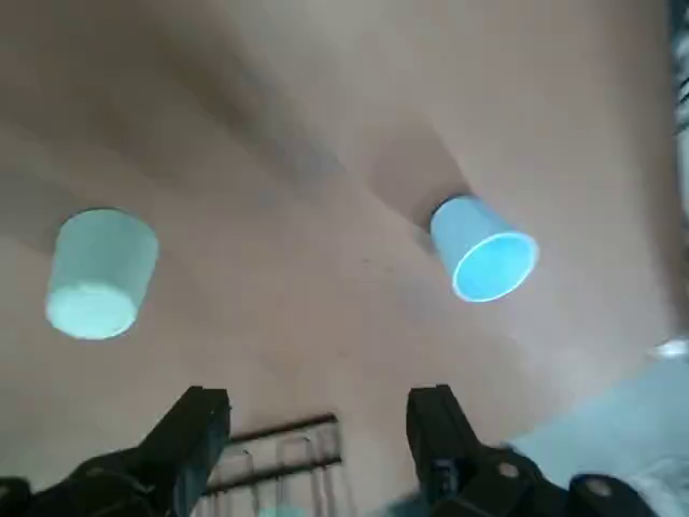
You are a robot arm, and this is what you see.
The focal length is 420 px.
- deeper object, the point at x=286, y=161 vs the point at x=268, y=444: The point at x=268, y=444
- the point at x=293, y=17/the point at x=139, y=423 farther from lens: The point at x=139, y=423
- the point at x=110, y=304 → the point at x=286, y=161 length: 172 millimetres
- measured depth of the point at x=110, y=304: 288 millimetres
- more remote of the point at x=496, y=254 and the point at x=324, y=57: The point at x=496, y=254
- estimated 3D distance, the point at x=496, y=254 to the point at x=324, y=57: 241 millimetres
